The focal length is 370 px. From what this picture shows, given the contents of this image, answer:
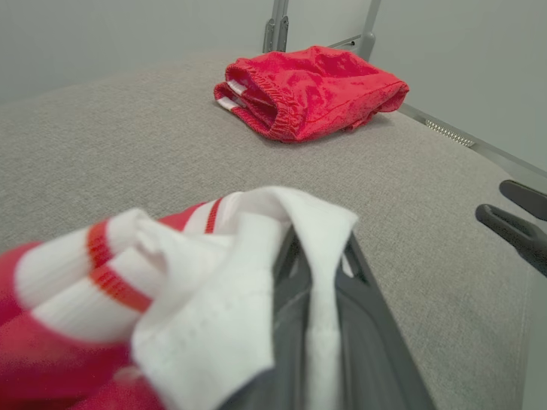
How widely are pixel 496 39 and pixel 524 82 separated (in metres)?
0.136

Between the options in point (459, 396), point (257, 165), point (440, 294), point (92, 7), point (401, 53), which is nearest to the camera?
point (459, 396)

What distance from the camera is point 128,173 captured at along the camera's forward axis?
0.281 metres

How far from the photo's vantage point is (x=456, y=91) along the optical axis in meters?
1.010

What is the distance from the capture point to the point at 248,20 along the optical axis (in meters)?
0.989

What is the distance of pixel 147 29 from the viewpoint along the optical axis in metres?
0.763

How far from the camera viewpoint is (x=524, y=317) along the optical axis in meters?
0.269

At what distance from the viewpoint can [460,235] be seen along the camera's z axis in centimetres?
32.1

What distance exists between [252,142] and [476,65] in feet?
2.910

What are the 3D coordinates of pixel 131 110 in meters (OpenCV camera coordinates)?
(-0.129, -0.086, 0.354)

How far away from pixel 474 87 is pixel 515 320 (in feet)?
2.975

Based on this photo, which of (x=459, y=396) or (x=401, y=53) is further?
(x=401, y=53)

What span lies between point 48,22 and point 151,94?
0.367 metres

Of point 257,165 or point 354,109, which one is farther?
point 354,109

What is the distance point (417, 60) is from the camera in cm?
104.0

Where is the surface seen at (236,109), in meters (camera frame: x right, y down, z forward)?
(-0.037, -0.097, 0.379)

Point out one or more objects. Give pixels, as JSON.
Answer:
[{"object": "white cloth", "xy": [253, 269]}]

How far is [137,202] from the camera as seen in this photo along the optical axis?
261 mm
